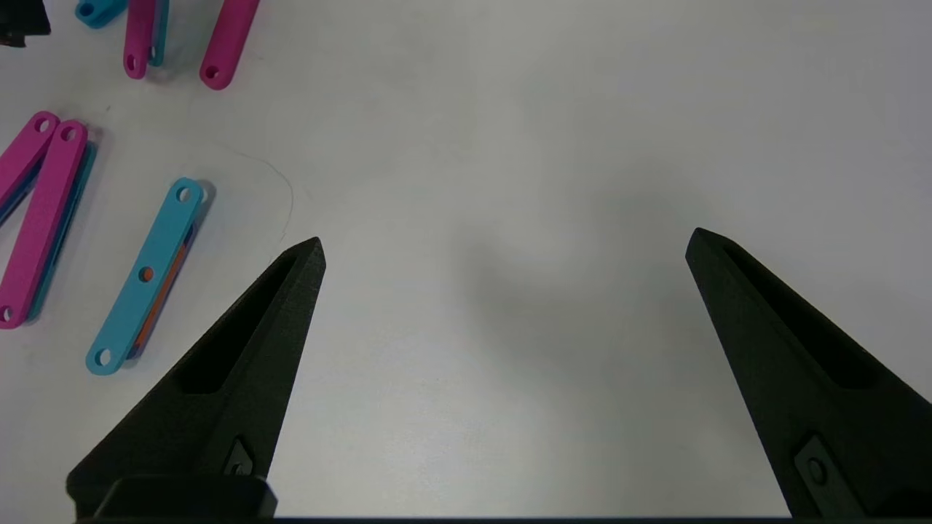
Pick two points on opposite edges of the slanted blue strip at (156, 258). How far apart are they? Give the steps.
Physical span ≈ 11.7 cm
Edges: (98, 374), (195, 182)
Span in pixels = √((195 − 98)² + (374 − 182)²) = 215 px
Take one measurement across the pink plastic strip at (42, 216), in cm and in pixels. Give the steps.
Physical span ≈ 12.9 cm
Edges: (3, 328), (77, 121)
Span in pixels = √((77 − 3)² + (328 − 121)²) = 220 px
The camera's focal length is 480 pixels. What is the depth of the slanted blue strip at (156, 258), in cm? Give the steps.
Depth = focal length × physical span / span in pixels = 480 × 11.7 / 215 = 26.1 cm
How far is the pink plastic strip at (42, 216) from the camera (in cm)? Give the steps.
Depth = focal length × physical span / span in pixels = 480 × 12.9 / 220 = 28.1 cm
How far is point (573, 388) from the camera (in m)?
0.243
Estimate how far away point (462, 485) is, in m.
0.239
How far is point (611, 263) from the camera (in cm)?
25.4
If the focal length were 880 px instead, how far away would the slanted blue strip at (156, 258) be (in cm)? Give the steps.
Depth = focal length × physical span / span in pixels = 880 × 11.7 / 215 = 47.9 cm
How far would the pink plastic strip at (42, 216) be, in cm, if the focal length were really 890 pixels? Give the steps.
Depth = focal length × physical span / span in pixels = 890 × 12.9 / 220 = 52.2 cm
